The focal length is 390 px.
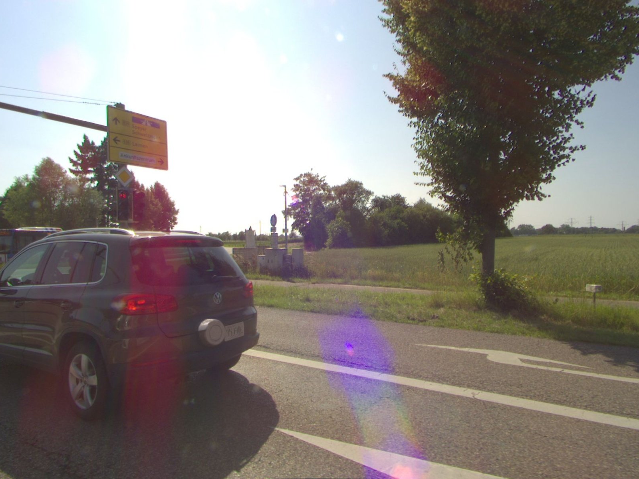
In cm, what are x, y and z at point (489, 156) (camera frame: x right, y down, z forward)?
(369, -173, 860)

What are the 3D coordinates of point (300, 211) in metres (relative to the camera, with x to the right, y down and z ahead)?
(-3.40, -4.77, 70.88)

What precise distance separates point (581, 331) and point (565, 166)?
3491 millimetres

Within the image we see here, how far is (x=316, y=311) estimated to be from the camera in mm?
9184

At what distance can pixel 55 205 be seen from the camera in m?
43.7

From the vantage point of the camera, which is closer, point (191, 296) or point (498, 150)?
point (191, 296)

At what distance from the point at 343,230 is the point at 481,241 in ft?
118

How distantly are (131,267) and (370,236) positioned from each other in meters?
46.5

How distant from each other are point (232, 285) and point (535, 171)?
7497mm

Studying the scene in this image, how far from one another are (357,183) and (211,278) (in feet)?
151

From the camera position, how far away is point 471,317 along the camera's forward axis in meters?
8.45

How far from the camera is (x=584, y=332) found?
6.84m

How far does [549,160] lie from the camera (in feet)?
29.3

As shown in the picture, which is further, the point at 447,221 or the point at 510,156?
the point at 447,221

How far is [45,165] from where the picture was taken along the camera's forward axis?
1768 inches

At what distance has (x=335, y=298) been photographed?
11.3m

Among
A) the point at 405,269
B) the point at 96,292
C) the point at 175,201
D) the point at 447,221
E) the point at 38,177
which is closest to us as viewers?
the point at 96,292

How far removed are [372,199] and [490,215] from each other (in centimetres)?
4252

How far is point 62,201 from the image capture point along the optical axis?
149 feet

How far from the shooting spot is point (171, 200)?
7826 cm

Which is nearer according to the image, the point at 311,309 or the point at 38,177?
the point at 311,309

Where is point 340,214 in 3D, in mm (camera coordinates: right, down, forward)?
(2609, -2868, 47896)

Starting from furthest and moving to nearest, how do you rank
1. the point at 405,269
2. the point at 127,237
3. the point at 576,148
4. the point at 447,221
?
the point at 447,221 → the point at 405,269 → the point at 576,148 → the point at 127,237
